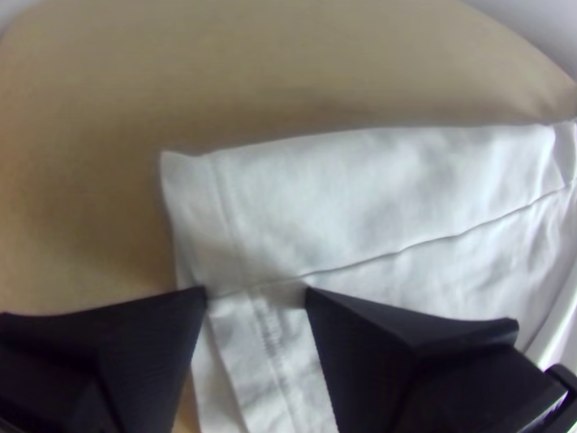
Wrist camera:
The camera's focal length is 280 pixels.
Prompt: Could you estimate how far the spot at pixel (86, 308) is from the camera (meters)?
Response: 0.108 m

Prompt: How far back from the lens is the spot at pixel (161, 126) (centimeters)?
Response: 12.1 cm

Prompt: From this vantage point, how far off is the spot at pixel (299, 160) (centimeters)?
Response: 10.2 cm

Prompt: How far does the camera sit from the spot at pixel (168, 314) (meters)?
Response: 0.068 m

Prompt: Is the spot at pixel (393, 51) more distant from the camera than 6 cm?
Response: Yes

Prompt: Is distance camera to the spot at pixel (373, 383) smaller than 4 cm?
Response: No

